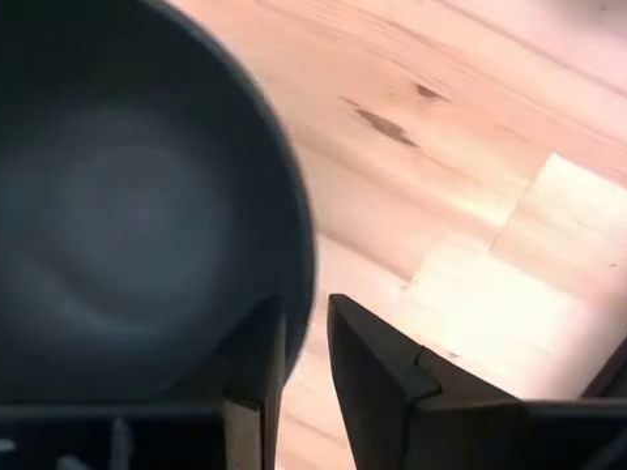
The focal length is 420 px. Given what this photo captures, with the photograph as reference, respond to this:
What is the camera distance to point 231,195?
163mm

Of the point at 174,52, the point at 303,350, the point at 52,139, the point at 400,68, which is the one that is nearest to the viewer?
the point at 174,52

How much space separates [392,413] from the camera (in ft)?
0.220

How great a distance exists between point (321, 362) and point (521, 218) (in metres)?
0.108

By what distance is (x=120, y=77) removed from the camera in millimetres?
142

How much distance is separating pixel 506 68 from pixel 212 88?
0.120 meters

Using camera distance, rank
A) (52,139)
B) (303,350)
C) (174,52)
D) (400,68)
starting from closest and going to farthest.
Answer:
(174,52)
(52,139)
(400,68)
(303,350)

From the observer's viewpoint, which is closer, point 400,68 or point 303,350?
point 400,68

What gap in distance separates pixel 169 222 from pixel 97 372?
6.5 centimetres

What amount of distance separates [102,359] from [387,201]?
13.4 centimetres

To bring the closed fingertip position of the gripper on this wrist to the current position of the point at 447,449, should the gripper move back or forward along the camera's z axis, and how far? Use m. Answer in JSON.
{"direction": "back", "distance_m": 0.058}

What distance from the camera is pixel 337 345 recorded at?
0.095 meters

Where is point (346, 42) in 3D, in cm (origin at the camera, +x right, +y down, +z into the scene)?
(1.3, -7.9, 17.6)

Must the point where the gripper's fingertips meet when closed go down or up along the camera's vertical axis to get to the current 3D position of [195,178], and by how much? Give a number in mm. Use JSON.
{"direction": "up", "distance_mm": 42}

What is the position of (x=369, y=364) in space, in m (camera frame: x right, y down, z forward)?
(0.010, 0.023, 0.076)

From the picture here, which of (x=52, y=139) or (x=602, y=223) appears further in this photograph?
(x=602, y=223)

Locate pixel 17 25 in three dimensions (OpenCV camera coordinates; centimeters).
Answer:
(-8.8, -6.2, 11.8)

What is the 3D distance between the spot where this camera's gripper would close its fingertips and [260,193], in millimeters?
58

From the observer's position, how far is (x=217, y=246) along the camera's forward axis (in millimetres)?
169

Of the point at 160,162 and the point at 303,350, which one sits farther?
the point at 303,350

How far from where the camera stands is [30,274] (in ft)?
0.522

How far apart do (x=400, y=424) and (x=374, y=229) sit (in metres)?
0.129

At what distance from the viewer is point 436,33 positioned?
0.577 ft

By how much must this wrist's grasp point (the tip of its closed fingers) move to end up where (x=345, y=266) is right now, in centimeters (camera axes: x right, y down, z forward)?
(1.4, -0.5, 8.3)

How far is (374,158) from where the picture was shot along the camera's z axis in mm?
184

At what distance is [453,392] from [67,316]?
15.7 centimetres

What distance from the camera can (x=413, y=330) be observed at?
0.198 metres
